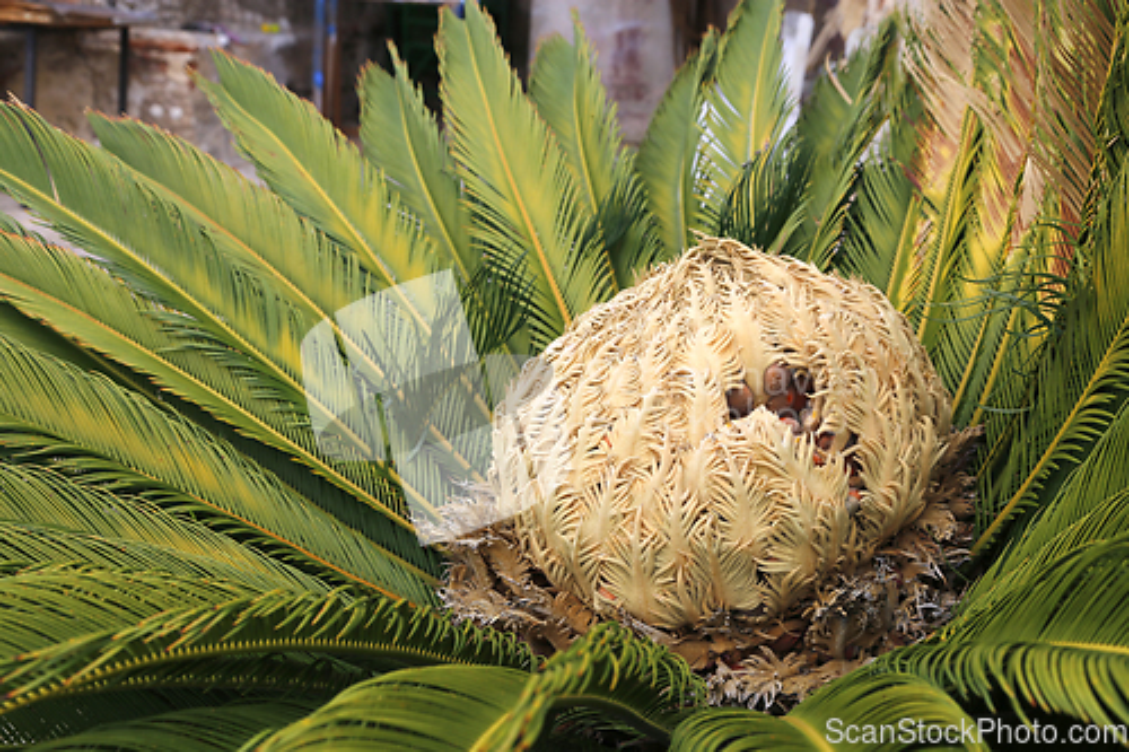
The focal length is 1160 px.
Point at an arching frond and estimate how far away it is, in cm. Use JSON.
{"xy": [321, 175], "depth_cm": 122.1}
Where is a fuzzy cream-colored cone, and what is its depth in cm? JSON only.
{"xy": [721, 459], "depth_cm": 82.0}
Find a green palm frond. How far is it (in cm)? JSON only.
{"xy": [301, 290], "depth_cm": 115.4}
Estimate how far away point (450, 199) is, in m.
1.294
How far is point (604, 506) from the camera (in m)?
0.840
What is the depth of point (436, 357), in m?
1.052
